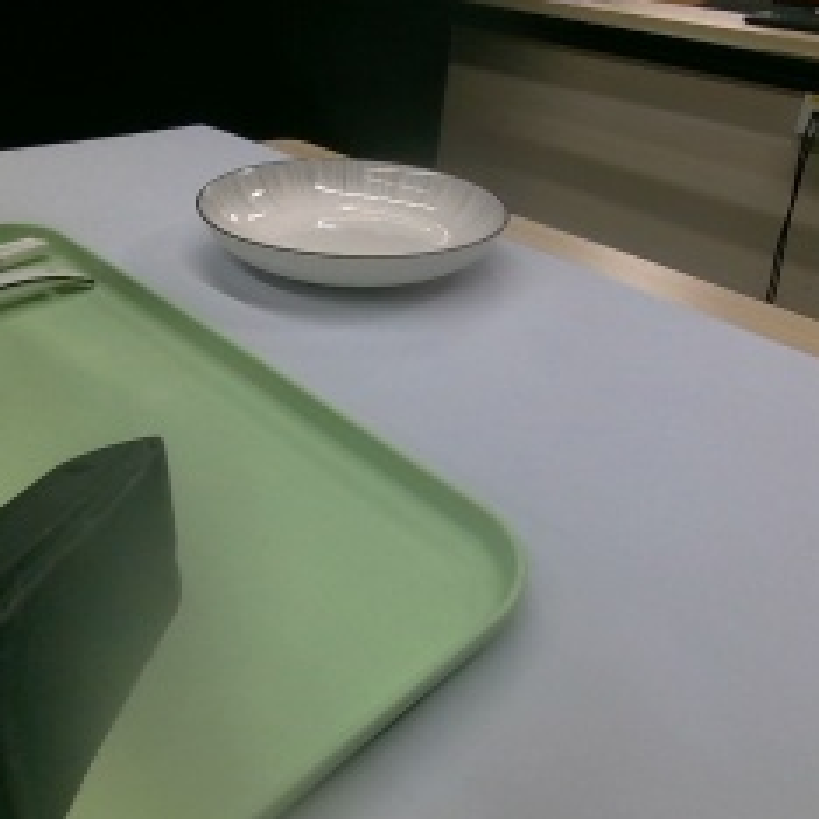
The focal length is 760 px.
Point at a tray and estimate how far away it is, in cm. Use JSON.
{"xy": [351, 568], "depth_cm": 23.6}
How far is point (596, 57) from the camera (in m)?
1.597
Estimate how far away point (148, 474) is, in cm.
8.1
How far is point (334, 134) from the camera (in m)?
1.105
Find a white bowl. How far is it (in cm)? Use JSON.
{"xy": [330, 222], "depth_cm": 49.0}
